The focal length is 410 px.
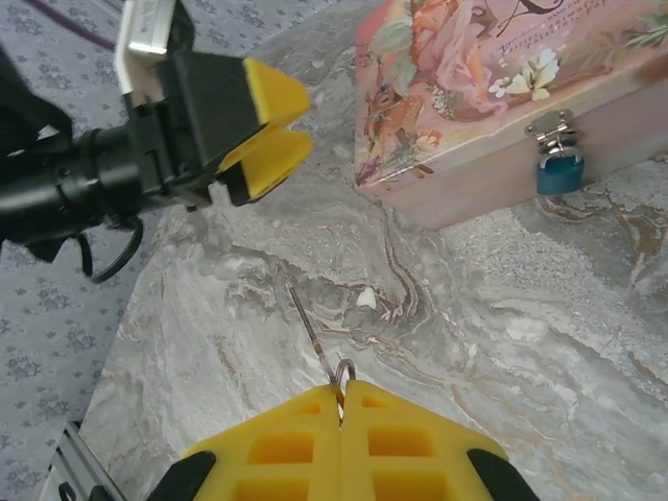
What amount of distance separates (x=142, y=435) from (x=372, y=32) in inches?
21.14

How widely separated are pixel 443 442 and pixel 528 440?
208mm

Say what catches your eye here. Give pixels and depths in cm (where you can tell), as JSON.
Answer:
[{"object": "rectangular pink box", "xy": [491, 115], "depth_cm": 22.6}, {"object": "padlock", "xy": [561, 172], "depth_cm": 23.4}, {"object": "small silvery hasp", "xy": [550, 127], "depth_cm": 21.3}, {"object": "table", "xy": [501, 313], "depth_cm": 27.0}, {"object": "key", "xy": [311, 333]}]

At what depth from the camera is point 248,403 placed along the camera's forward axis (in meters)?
0.406

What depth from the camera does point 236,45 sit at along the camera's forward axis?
775mm

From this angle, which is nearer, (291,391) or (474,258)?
(474,258)

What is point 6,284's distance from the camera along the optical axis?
0.639 meters

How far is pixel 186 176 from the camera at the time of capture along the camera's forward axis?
0.206m

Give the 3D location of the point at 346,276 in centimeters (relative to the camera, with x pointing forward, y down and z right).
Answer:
(37.8, 2.3, 1.0)

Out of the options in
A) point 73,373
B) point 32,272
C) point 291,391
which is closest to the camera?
point 291,391

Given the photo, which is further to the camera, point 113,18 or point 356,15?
point 113,18

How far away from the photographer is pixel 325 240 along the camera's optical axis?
0.414 meters

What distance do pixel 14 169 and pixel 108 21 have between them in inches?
25.77

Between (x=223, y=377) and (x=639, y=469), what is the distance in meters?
0.371

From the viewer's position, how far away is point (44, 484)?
0.675 meters

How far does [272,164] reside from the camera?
311 millimetres

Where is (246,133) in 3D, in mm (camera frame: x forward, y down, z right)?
(201, -58, -44)

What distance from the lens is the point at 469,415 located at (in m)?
0.260
